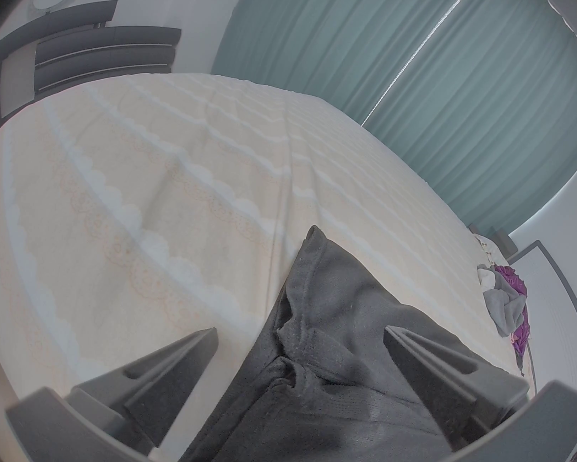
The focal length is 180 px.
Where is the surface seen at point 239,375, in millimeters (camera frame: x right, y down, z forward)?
(-25, 71, 74)

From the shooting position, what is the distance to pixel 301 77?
1278mm

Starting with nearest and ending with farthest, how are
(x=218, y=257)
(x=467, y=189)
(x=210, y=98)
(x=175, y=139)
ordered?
(x=218, y=257), (x=175, y=139), (x=210, y=98), (x=467, y=189)

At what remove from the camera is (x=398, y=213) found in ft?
1.084

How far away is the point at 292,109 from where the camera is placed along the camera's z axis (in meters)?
0.475

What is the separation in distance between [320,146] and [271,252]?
28.8cm

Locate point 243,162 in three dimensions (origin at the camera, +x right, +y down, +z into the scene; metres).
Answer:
(-0.050, -0.074, 0.195)

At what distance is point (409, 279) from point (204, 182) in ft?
0.853

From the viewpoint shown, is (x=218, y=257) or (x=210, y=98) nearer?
(x=218, y=257)

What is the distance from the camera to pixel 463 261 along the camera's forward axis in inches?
16.30

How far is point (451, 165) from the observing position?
1.094 m

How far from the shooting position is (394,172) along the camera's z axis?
1.883 feet

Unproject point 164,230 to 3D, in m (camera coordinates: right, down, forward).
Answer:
(-0.083, -0.001, 0.111)

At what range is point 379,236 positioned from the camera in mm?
235

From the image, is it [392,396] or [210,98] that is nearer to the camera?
[392,396]

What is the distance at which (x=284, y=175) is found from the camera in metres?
0.209

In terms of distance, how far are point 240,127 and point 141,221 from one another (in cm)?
20.3

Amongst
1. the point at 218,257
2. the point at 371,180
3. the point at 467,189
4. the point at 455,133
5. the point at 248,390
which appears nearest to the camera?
the point at 248,390

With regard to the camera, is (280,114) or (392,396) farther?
(280,114)

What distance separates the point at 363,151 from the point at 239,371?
0.597m

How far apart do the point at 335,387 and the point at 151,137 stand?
0.885 feet

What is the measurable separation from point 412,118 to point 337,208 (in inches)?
57.26

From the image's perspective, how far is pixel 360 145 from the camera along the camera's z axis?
57.0 centimetres
